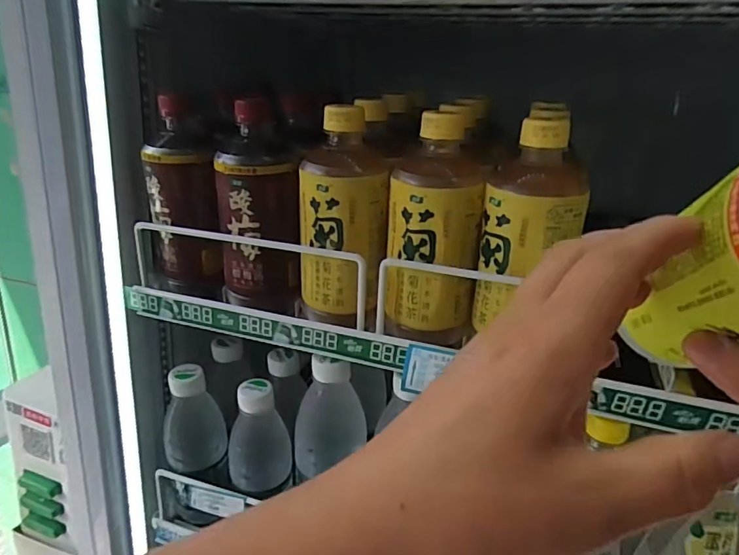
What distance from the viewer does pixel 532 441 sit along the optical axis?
140mm

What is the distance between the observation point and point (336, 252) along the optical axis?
0.380 meters

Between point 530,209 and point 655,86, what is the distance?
626 millimetres

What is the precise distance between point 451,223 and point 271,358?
0.839 ft

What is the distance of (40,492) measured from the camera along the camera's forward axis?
73.6 cm

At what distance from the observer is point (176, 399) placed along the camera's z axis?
0.484 m

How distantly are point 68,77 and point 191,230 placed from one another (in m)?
0.142

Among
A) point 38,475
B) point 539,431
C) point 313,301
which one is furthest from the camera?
point 38,475

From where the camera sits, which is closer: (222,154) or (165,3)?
(222,154)

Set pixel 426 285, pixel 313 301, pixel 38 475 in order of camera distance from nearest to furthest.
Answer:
pixel 426 285
pixel 313 301
pixel 38 475

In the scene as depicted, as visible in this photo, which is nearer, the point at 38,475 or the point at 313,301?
the point at 313,301

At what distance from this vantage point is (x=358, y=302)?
1.272ft

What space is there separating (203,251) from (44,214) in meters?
0.123

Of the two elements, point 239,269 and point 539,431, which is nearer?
point 539,431

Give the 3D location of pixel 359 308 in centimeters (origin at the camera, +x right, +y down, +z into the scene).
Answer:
(-0.8, 2.4, 38.9)

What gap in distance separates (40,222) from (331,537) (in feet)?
1.257

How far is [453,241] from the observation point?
0.356 meters

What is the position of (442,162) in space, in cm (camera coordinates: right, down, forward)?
(5.2, -8.2, 36.0)

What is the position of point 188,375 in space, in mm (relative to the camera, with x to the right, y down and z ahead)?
(-173, 94, 482)

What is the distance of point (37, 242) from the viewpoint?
1.354 ft

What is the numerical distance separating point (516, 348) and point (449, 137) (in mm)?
227

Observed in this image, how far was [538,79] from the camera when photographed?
2.799 feet

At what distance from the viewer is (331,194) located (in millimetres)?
363
